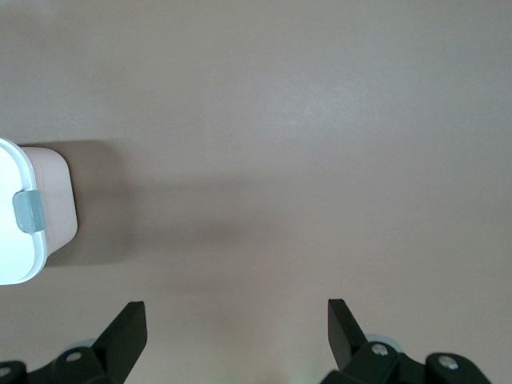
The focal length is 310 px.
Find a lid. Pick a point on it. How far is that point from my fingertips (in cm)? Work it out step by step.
Where the fingertips would meet: at (237, 306), depth ≈ 16.4 cm
Lid: at (22, 215), depth ≈ 47.0 cm
Ahead = object depth - fingertip depth = 47.0 - 16.4 = 30.6 cm
Right of the fingertips ≈ -35.1 cm
Down from the fingertips ≈ -2.6 cm
Straight-line distance = √(ahead² + right² + down²) = √(30.6² + (-35.1)² + (-2.6)²) = 46.6 cm
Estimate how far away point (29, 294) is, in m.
0.665
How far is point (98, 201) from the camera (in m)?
0.625
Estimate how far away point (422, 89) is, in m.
0.567
